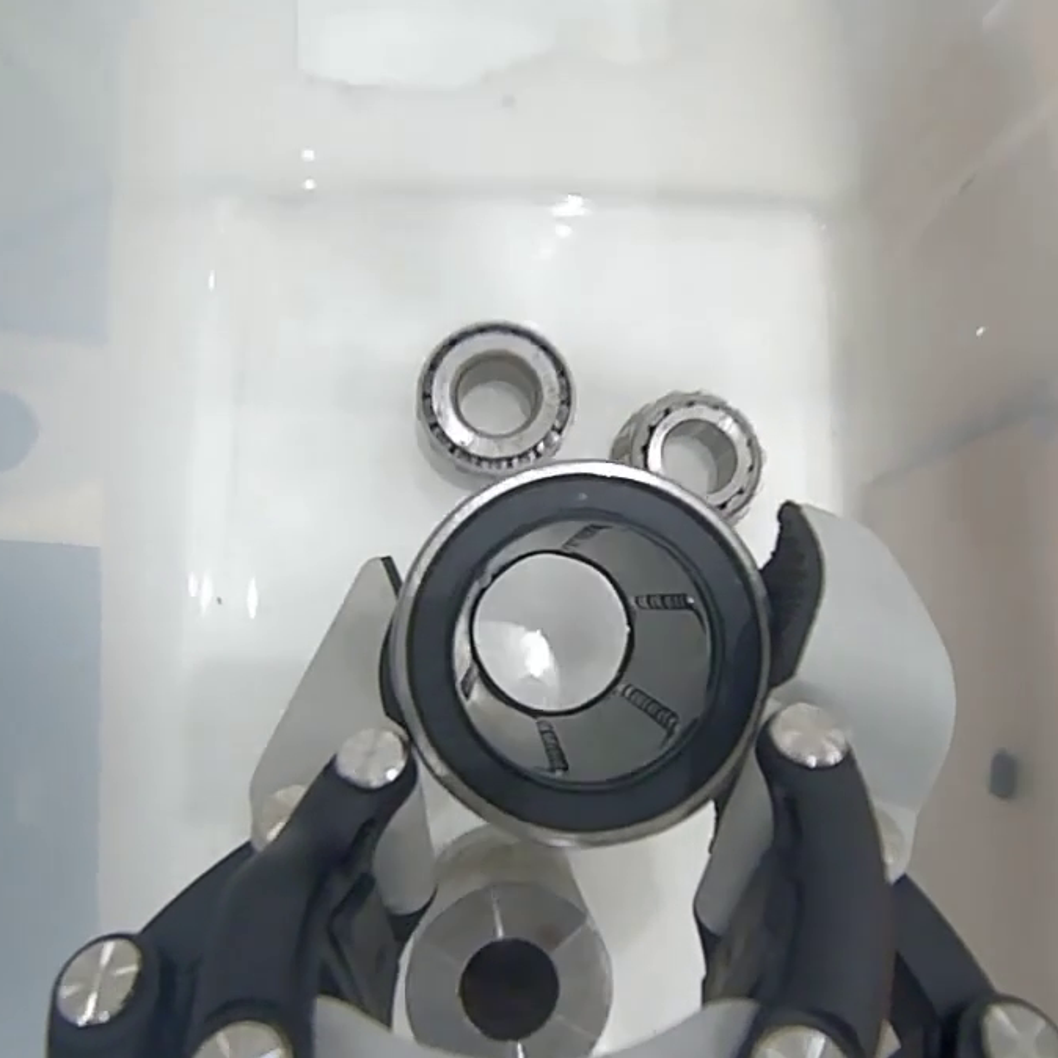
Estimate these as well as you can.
What's the camera's distance to the dark bore located at (510, 977)? Answer: Approximately 13.6 centimeters.
gripper aperture needed for the dark bore located at (510, 977)? Answer: Probably around 1.8 centimeters.
